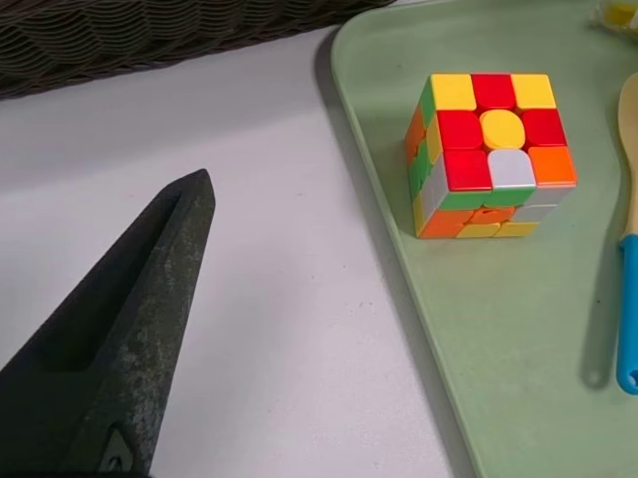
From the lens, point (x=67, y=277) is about 264 millimetres away.
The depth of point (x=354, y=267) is 271 millimetres.
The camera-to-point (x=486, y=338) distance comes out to 260 millimetres.
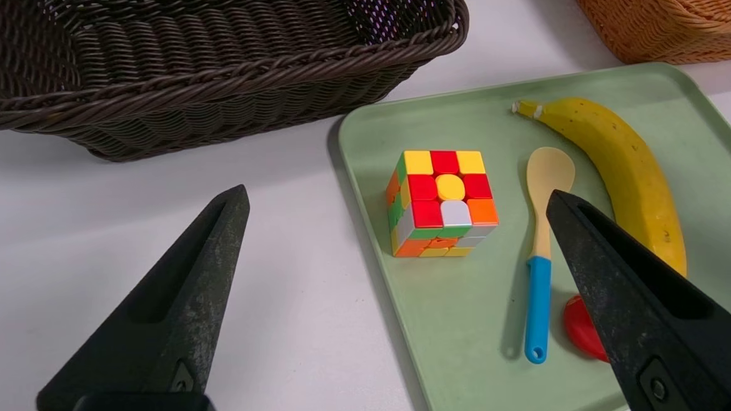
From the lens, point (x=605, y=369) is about 276 millimetres away.
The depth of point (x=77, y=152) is 290 millimetres.
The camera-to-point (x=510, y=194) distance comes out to 329 millimetres.
